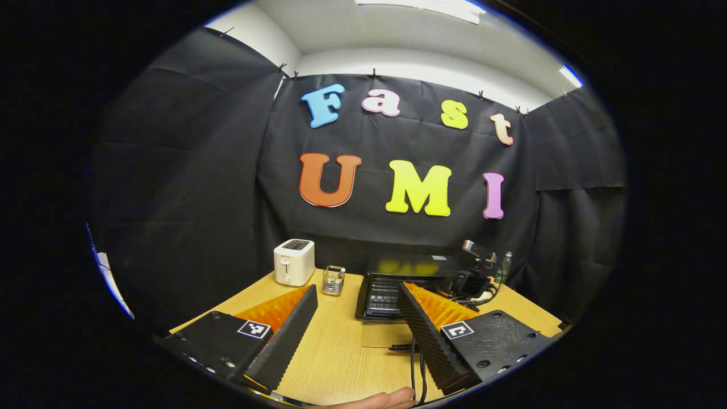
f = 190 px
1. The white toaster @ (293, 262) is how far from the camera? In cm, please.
55.1 centimeters
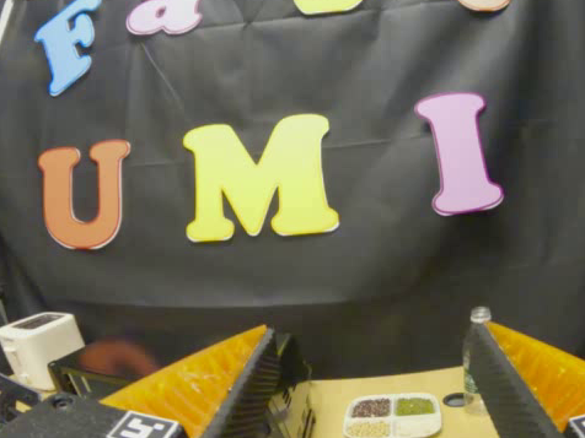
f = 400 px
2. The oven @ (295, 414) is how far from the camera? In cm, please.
50.4 centimeters
